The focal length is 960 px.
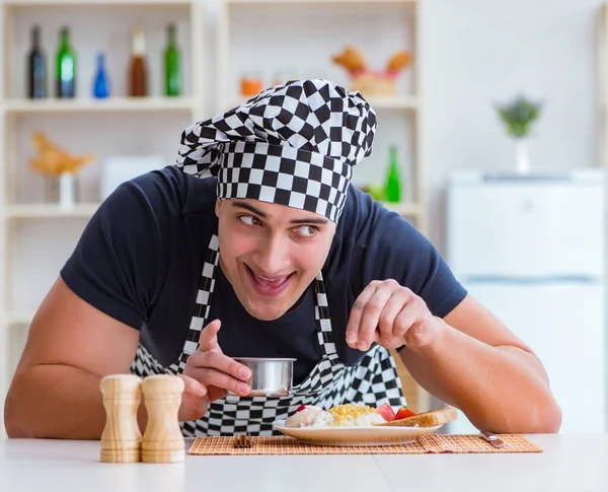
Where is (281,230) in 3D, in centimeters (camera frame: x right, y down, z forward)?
(-4, -3, 161)

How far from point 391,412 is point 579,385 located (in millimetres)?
2957

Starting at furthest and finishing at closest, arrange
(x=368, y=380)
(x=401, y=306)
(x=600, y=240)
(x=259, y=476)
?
(x=600, y=240), (x=368, y=380), (x=401, y=306), (x=259, y=476)

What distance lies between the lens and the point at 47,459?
4.44ft

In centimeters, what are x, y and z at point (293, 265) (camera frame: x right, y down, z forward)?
(-2, 3, 166)

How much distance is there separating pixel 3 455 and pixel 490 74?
3.87 meters

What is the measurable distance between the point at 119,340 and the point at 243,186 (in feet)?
1.26

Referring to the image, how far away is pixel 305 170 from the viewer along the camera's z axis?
1637 millimetres

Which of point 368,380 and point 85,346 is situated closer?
point 85,346

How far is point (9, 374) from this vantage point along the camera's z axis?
15.4ft

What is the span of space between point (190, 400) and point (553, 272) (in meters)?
3.14

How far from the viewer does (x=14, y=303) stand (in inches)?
188

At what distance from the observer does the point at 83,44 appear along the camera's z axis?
4797mm

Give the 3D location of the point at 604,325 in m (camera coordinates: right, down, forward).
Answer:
(1.41, 0.37, 4.52)

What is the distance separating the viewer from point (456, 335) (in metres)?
1.69

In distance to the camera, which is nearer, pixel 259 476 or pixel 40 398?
pixel 259 476

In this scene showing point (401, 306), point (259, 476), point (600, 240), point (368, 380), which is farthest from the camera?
point (600, 240)

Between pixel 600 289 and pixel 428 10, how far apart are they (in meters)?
1.61

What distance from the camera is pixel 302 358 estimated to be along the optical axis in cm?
188

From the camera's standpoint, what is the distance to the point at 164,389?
4.14 ft

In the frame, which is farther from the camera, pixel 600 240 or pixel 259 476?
pixel 600 240

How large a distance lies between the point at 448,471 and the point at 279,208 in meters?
0.57

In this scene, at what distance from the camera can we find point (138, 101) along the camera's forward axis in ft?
14.9
